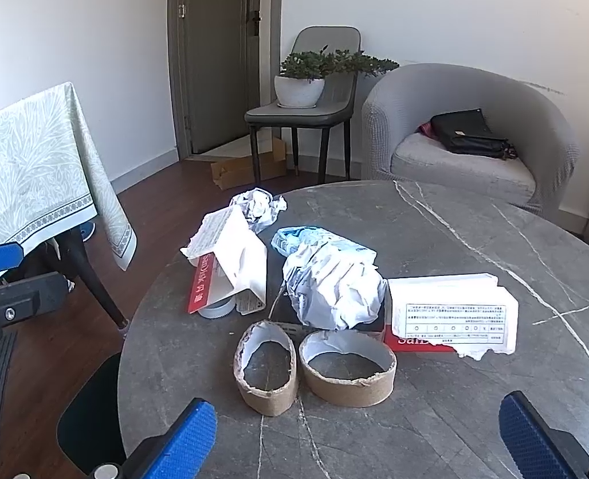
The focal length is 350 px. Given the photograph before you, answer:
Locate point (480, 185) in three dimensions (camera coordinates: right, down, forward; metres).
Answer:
(0.571, -0.187, 0.987)

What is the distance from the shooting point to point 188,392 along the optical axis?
0.634 ft

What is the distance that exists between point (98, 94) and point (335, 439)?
222.0 cm

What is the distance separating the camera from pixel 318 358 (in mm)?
209

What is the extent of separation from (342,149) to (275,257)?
1.609 metres

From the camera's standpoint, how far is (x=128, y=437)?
165mm

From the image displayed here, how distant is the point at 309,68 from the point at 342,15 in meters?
0.523

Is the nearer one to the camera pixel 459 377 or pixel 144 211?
pixel 459 377

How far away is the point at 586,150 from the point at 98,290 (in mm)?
1950

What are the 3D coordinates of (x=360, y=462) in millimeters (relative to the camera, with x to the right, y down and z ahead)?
(29, 110, 147)

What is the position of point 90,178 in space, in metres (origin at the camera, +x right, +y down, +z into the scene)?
(-0.428, -0.141, 0.637)

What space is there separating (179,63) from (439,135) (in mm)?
1819

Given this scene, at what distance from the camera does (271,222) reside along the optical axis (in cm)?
33.7

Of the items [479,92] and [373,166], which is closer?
[373,166]

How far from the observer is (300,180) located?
1.873 meters

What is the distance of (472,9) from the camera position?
1.190 meters

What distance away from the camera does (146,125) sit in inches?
83.52

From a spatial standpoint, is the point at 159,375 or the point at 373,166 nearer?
the point at 159,375

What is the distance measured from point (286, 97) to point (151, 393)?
4.797 feet

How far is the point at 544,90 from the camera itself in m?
1.186

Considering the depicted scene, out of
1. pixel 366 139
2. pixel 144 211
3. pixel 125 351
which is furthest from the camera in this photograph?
pixel 144 211

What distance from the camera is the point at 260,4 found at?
2483 millimetres

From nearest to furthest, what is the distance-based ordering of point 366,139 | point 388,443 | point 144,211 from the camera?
point 388,443 < point 366,139 < point 144,211
